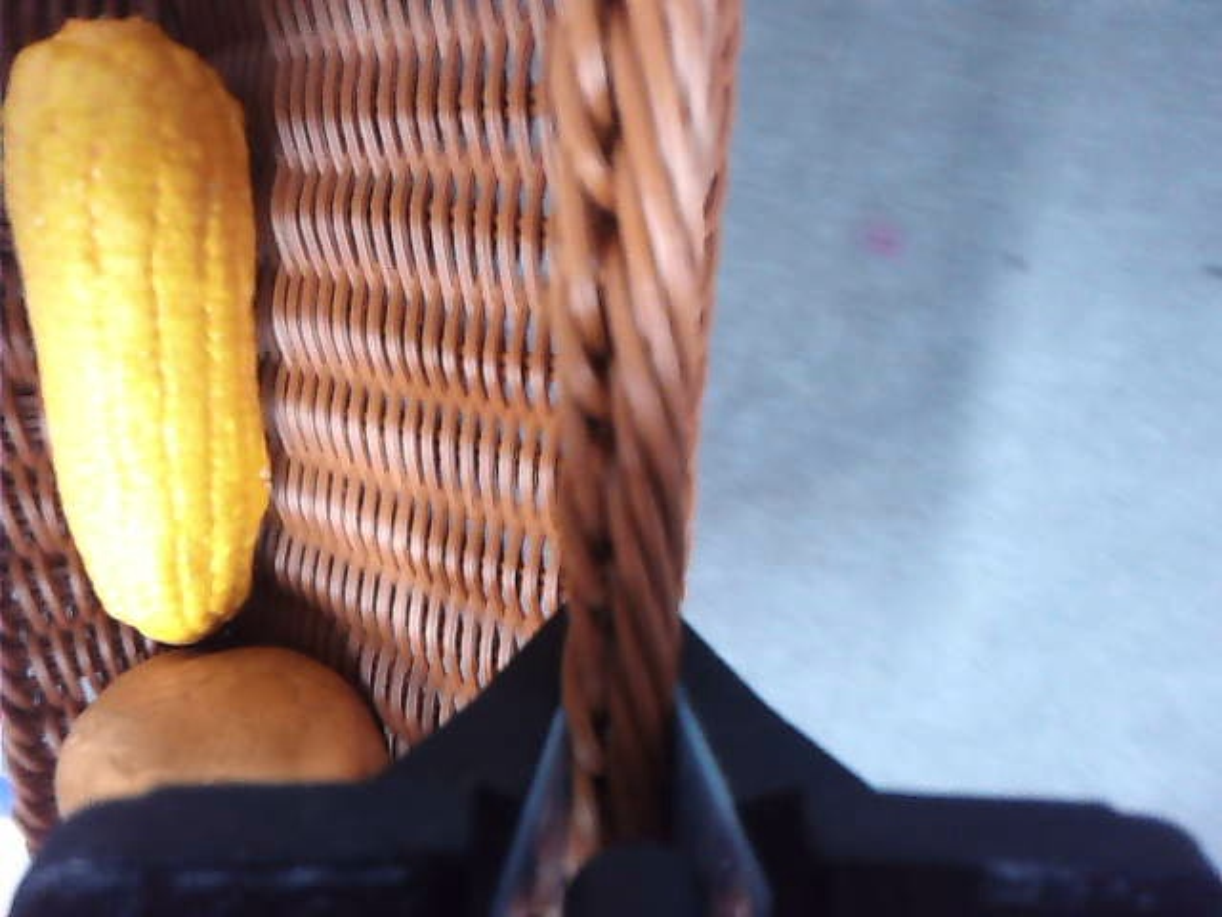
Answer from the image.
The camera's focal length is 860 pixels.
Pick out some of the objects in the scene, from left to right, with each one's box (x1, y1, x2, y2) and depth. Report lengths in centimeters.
yellow corn cob: [4, 19, 267, 644], 16.9 cm
brown round bread: [55, 648, 388, 816], 18.4 cm

